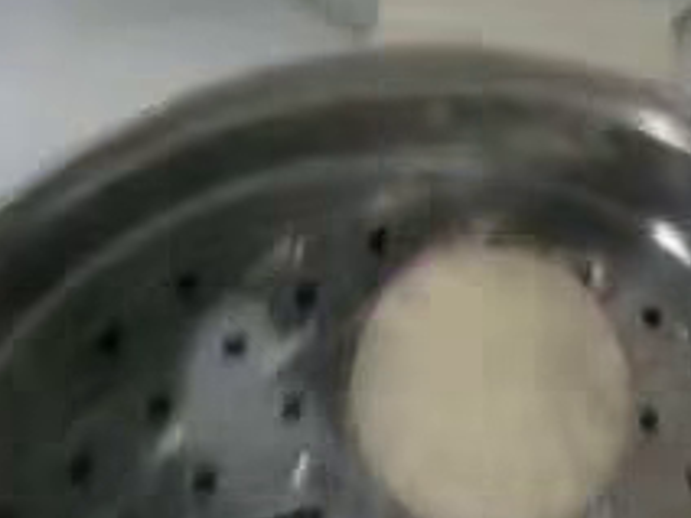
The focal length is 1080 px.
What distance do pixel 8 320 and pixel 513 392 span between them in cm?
12.7

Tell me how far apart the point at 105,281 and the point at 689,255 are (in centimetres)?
16.2

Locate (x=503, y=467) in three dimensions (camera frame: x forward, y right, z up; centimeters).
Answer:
(27.3, 4.1, -5.4)

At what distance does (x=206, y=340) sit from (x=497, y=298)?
0.269ft

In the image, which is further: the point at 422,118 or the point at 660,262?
the point at 660,262

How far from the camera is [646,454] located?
30.8 cm

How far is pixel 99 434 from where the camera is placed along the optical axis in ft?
0.972

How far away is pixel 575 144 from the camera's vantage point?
11.01 inches

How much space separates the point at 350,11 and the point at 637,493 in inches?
10.27

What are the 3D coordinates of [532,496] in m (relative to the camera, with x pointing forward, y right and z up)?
(0.275, 0.049, -0.062)

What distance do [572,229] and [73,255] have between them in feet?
0.448

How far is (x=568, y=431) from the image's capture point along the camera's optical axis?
0.272 metres

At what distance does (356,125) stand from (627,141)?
69 mm

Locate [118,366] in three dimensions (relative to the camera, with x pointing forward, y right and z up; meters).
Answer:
(0.299, -0.060, -0.029)

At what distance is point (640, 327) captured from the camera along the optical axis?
31.1 cm

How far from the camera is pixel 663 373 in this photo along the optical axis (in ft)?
1.019

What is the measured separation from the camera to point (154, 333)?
30.2 cm

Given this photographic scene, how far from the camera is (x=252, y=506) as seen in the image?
0.975 ft

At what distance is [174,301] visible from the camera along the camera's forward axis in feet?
0.998
